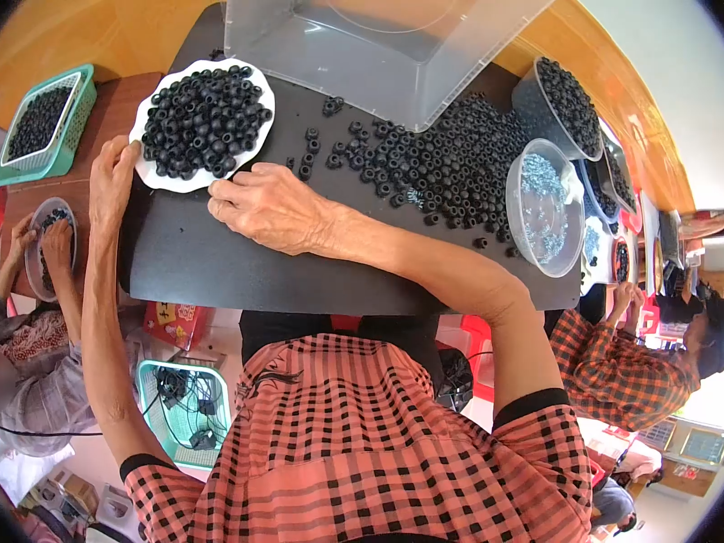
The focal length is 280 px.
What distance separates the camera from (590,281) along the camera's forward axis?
0.62 m

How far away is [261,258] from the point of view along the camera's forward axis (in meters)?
0.36

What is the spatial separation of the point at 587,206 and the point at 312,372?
75.9 centimetres

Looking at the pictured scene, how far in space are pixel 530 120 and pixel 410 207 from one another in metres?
0.32

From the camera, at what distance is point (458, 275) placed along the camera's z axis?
0.868 ft

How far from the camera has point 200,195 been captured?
0.26 meters

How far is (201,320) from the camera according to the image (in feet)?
2.81

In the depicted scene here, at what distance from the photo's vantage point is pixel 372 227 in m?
0.26

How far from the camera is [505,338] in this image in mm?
243

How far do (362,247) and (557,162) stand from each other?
0.45 meters

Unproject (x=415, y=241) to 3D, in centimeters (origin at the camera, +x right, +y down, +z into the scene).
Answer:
(5.1, -2.8, 26.4)

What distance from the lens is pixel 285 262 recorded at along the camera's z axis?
14.62 inches

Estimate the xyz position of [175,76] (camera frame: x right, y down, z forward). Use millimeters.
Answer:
(-238, -246, 228)

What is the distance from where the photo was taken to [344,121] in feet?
1.06

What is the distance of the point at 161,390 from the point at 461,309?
93.7cm

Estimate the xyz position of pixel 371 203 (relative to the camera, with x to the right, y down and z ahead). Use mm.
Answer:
(12, -86, 345)

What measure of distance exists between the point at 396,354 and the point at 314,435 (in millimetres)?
236
